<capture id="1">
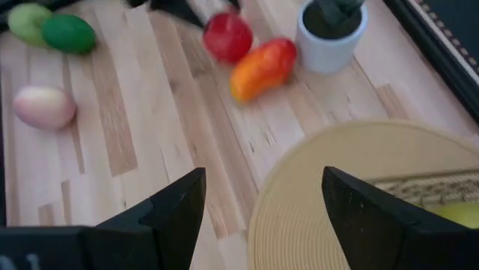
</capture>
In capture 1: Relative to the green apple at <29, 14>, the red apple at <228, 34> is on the right in the image.
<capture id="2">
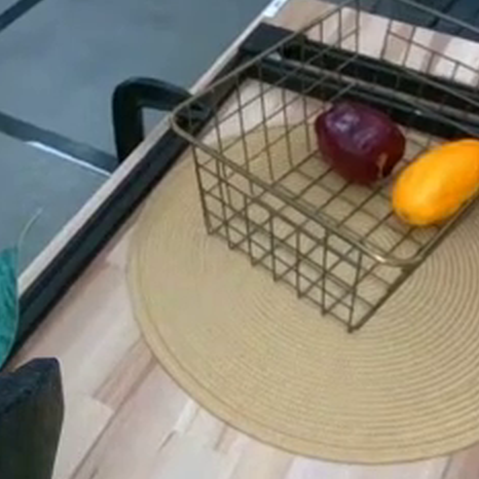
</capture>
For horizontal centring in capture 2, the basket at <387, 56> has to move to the left.
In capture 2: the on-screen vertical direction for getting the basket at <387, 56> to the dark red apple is down
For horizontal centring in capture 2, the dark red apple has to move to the left.
